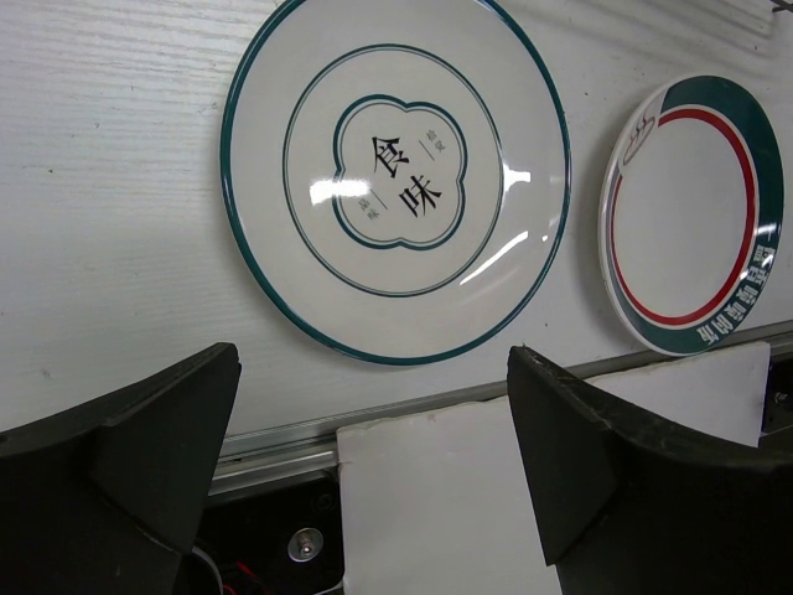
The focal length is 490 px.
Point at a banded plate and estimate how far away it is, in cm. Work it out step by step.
Location: (694, 211)
Endpoints: (692, 77), (692, 353)
Size in pixels = 353 - 77 = 276 px
True size ≈ 19.7 cm
Distance = focal length · true size / size in pixels = 490 · 19.7 / 276 = 35.0 cm
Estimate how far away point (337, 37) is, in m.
0.243
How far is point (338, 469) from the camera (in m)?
0.271
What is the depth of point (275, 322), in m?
0.249
